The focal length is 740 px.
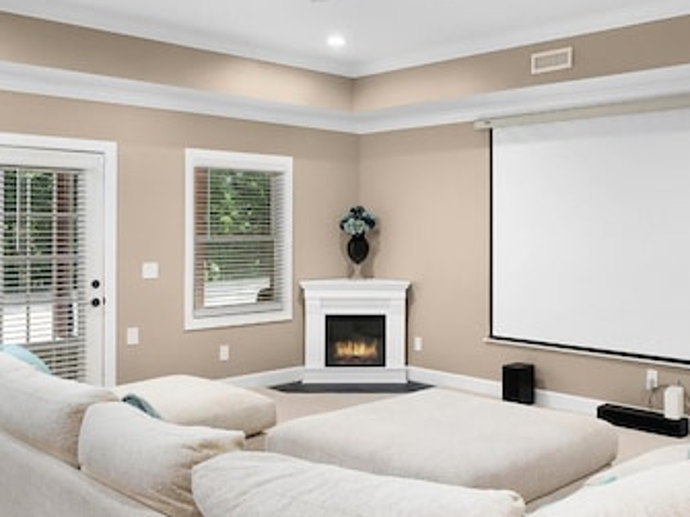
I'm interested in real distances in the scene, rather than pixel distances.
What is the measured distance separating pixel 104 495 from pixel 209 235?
471 centimetres

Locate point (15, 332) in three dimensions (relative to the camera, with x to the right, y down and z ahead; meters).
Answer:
(-2.25, 0.51, 5.57)

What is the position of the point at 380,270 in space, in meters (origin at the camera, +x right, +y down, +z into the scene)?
(0.36, 0.12, 7.28)

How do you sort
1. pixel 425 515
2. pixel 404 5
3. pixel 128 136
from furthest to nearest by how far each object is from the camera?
1. pixel 128 136
2. pixel 404 5
3. pixel 425 515

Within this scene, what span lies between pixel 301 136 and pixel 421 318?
201 centimetres

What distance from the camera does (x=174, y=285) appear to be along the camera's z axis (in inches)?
248

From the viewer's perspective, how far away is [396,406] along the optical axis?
3.86m

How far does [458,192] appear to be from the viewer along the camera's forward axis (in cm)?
649

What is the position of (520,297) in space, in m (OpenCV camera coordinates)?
(1.46, 0.33, 6.02)

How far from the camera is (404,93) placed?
6350 mm

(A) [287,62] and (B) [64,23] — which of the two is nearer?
(B) [64,23]

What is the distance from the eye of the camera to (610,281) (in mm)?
5383

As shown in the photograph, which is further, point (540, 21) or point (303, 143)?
point (303, 143)

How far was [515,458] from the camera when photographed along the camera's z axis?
302 cm

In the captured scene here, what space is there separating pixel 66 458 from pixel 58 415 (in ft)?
0.40

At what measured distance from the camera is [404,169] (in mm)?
6946

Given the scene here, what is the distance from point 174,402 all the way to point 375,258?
3.64 m

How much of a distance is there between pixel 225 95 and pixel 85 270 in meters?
1.72

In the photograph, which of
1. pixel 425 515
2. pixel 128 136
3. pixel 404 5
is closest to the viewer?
pixel 425 515

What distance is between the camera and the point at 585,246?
554 centimetres

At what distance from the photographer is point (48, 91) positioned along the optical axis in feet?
18.4

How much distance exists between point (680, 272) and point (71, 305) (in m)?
4.43

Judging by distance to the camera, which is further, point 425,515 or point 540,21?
point 540,21
